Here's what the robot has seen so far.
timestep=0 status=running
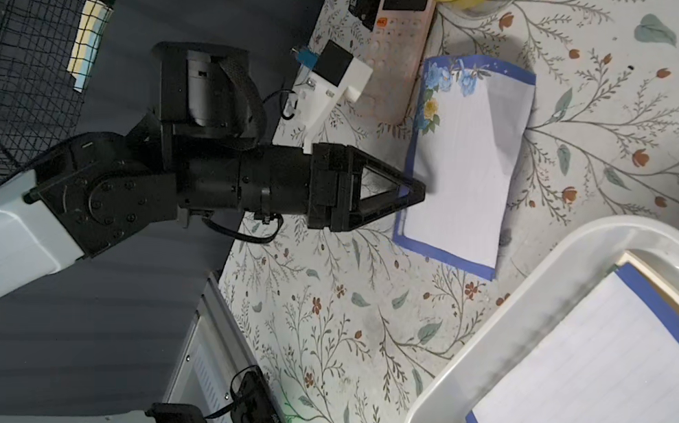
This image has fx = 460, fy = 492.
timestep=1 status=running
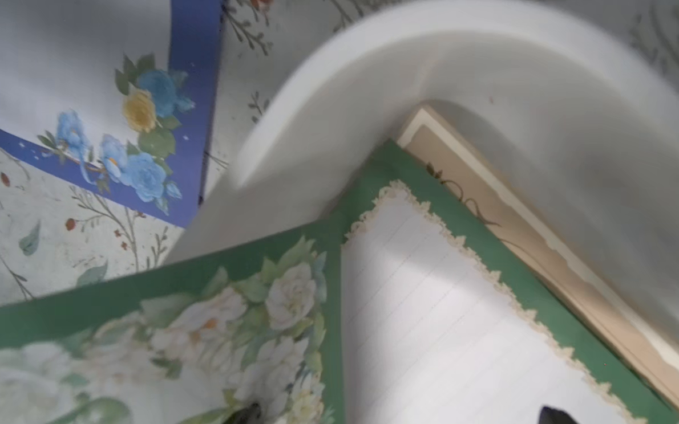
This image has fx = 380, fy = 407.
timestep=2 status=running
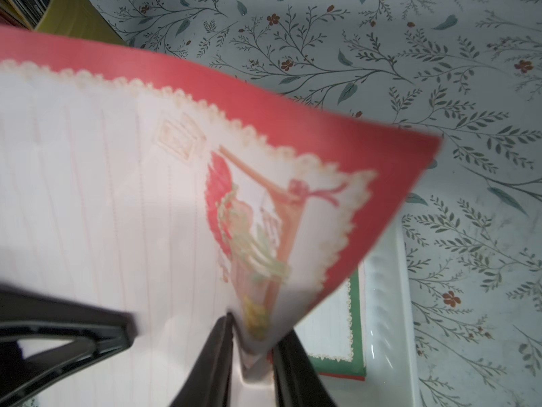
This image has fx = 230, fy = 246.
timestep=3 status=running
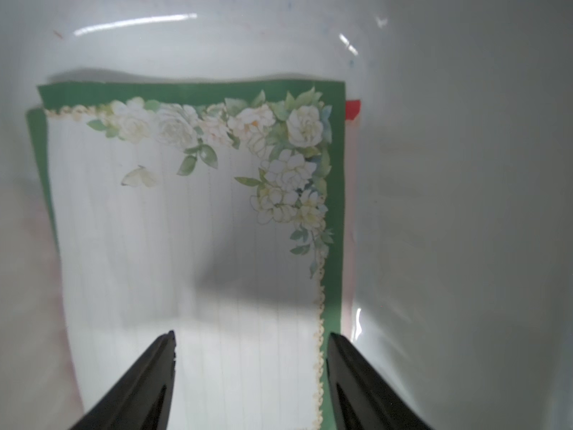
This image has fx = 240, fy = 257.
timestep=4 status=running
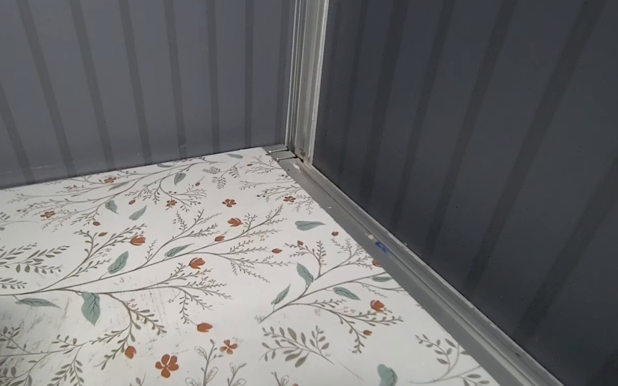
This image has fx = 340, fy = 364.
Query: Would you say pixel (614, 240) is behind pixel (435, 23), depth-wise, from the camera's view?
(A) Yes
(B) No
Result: (B) No
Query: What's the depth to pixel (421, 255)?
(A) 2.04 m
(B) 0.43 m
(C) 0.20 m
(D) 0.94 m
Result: (B) 0.43 m
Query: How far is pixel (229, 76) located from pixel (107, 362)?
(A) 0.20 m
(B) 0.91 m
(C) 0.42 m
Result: (C) 0.42 m
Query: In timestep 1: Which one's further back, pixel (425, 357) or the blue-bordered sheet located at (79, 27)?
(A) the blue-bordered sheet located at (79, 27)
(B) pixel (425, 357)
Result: (A) the blue-bordered sheet located at (79, 27)
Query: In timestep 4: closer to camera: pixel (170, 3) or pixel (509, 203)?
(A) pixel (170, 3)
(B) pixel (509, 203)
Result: (B) pixel (509, 203)
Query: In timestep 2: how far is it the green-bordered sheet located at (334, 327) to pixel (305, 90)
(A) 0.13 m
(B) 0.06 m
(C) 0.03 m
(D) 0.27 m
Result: (D) 0.27 m
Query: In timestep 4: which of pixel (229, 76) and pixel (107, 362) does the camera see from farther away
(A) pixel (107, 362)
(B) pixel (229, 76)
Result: (B) pixel (229, 76)
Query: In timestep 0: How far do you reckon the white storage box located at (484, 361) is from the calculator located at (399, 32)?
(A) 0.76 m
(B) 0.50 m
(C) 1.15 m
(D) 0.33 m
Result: (D) 0.33 m
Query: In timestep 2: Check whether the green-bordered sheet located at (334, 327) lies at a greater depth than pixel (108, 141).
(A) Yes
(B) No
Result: (A) Yes
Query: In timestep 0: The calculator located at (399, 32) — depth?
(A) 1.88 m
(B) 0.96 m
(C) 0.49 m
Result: (C) 0.49 m
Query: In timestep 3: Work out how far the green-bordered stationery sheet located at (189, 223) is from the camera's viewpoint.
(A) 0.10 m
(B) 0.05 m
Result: (A) 0.10 m
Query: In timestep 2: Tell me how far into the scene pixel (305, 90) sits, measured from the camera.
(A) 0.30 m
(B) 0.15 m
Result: (A) 0.30 m
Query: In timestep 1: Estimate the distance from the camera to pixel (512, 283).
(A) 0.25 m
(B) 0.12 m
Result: (B) 0.12 m
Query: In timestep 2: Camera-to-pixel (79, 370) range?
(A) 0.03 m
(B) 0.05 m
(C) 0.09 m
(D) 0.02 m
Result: (C) 0.09 m
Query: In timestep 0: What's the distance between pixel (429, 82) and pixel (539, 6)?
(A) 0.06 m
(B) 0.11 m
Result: (B) 0.11 m
